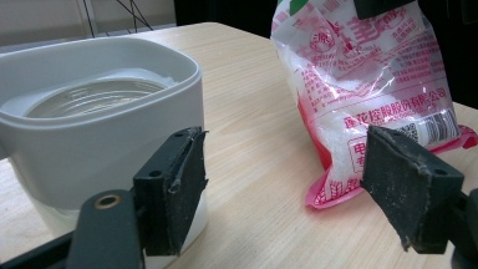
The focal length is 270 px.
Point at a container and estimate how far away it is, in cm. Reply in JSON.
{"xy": [93, 130], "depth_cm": 8.4}
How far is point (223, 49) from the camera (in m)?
0.457
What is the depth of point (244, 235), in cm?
16.7
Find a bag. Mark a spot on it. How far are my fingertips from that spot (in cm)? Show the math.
Where the fingertips would meet: at (286, 142), depth ≈ 11.4 cm
Bag: at (374, 87), depth ≈ 21.6 cm
Ahead = object depth - fingertip depth = 21.6 - 11.4 = 10.2 cm
Right of the fingertips ≈ 7.9 cm
Down from the fingertips ≈ -3.7 cm
Total distance = √(ahead² + right² + down²) = √(10.2² + 7.9² + (-3.7)²) = 13.4 cm
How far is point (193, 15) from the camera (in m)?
1.312
